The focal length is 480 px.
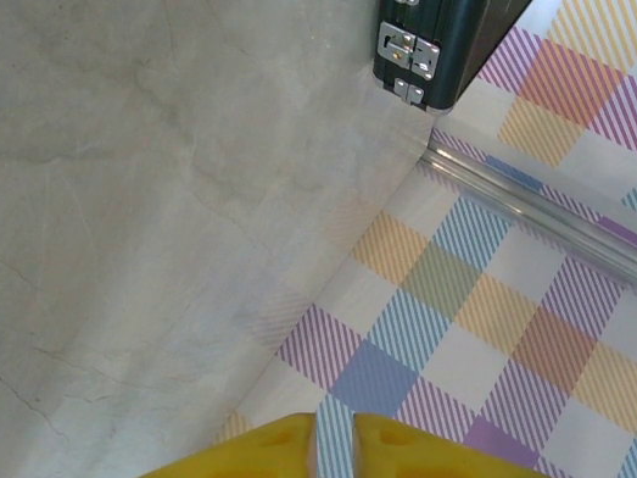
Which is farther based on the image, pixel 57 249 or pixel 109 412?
pixel 109 412

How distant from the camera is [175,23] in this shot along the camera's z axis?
0.565 feet

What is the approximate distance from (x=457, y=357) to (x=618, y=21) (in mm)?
418

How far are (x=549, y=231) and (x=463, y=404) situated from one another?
280 millimetres

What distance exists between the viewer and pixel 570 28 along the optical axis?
46.1cm

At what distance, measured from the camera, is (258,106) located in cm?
24.8

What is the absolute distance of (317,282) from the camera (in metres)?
0.56

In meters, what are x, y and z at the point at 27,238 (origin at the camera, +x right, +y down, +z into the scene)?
(-0.101, 0.000, 0.167)

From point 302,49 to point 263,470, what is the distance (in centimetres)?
22.8

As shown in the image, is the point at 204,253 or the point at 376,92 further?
the point at 376,92

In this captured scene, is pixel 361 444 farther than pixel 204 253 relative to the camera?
No

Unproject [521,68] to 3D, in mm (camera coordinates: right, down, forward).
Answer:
(227, -189, 531)

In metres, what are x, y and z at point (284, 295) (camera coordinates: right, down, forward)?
(-0.034, 0.057, 0.476)

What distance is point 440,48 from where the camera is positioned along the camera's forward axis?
0.28 metres

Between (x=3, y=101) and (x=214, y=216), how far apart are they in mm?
142

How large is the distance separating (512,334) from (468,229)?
6.39 inches

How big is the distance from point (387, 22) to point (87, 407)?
0.28m

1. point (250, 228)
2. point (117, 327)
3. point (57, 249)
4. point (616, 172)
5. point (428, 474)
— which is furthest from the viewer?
point (616, 172)

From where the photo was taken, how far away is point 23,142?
0.15 m

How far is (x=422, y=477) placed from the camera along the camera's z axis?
69 millimetres

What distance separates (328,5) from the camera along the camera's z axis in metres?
0.25

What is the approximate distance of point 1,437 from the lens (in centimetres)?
21.2

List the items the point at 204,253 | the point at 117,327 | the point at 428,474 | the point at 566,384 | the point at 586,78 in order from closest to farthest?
1. the point at 428,474
2. the point at 117,327
3. the point at 204,253
4. the point at 586,78
5. the point at 566,384
